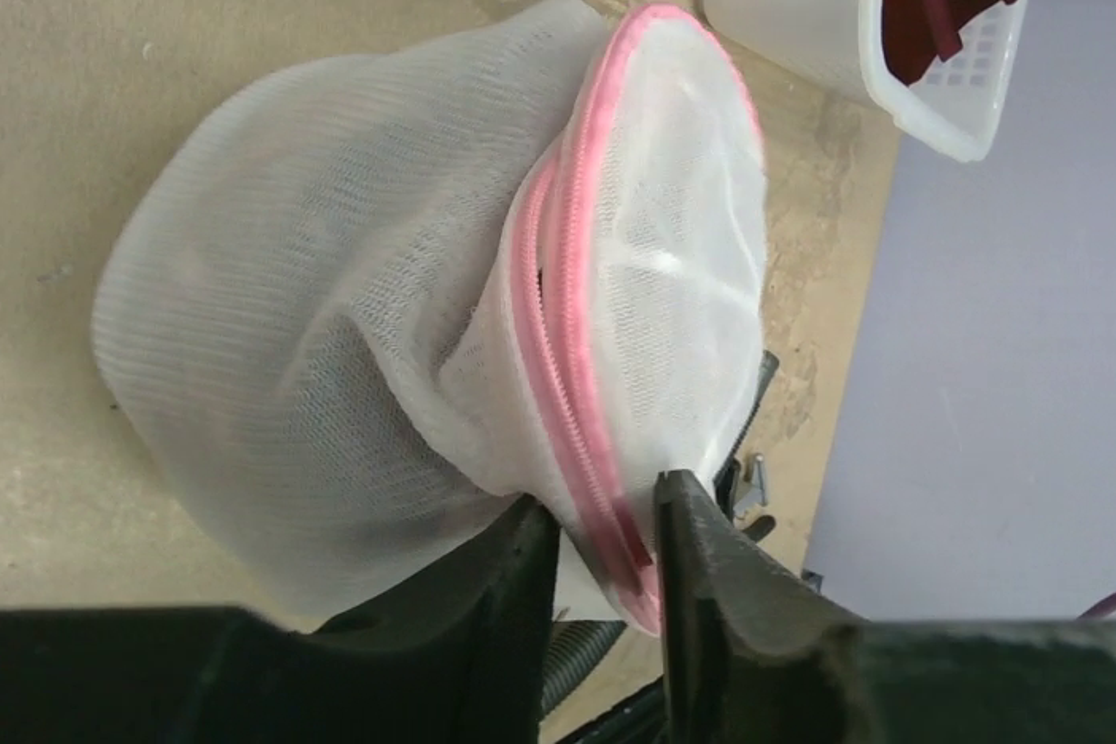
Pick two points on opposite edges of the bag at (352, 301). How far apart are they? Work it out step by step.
Real size: about 15.1 cm
Edge pixels: (98, 288), (759, 322)
Size in the image = sqrt((759 - 98)^2 + (322 - 288)^2) = 662 px
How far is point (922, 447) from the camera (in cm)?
63.7
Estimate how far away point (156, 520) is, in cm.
19.1
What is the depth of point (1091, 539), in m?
0.562
